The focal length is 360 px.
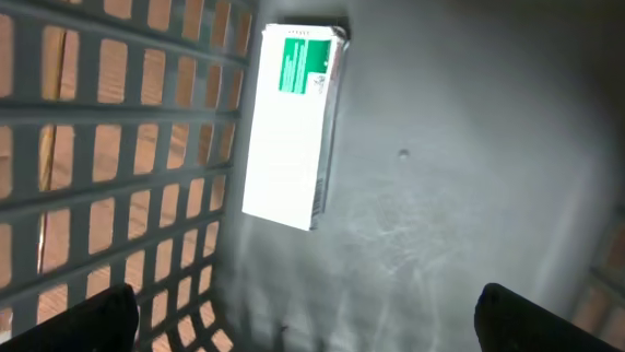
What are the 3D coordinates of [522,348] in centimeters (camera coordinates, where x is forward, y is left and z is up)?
(7.7, -4.5, -3.7)

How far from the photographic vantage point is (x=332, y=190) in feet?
0.829

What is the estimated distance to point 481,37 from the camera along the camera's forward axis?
0.211 metres

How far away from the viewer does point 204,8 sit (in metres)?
0.194

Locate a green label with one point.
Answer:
(294, 65)

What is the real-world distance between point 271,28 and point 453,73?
11.7 cm

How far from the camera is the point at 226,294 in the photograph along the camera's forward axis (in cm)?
29.4

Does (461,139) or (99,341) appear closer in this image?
(99,341)

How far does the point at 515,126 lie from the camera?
0.213 m

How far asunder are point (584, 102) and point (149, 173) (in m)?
0.245

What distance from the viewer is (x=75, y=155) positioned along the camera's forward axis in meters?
0.148

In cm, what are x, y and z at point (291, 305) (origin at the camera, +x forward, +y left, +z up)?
(27.9, 1.7, -10.2)

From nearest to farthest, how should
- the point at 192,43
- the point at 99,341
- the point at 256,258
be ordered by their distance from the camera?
the point at 99,341 → the point at 192,43 → the point at 256,258

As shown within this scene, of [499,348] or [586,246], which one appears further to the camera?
[586,246]

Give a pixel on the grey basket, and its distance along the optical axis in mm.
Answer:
[476,144], 221 mm

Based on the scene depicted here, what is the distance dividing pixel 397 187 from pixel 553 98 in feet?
0.337

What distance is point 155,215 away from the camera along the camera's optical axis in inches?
8.15

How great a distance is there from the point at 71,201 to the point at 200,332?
0.168 meters

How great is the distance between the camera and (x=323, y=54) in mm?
217
